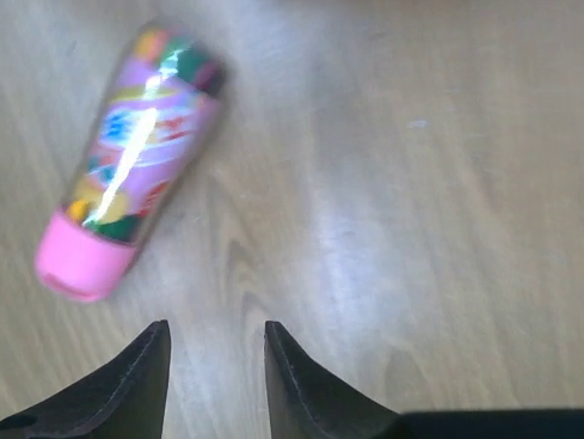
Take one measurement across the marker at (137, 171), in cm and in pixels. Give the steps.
True span ≈ 4.0 cm
Edge pixels: (90, 144), (170, 190)
Span in the image = √((170 − 90)² + (190 − 144)²) = 92 px
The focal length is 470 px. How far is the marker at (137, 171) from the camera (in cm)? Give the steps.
Distance = focal length × true span ÷ span in the image = 470 × 4.0 ÷ 92 = 20.4 cm
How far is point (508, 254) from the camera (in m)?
0.25
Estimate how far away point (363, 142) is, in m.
0.24
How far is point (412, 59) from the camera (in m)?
0.23
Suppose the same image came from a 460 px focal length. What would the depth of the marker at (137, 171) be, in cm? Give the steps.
Distance = focal length × true span ÷ span in the image = 460 × 4.0 ÷ 92 = 20.0 cm
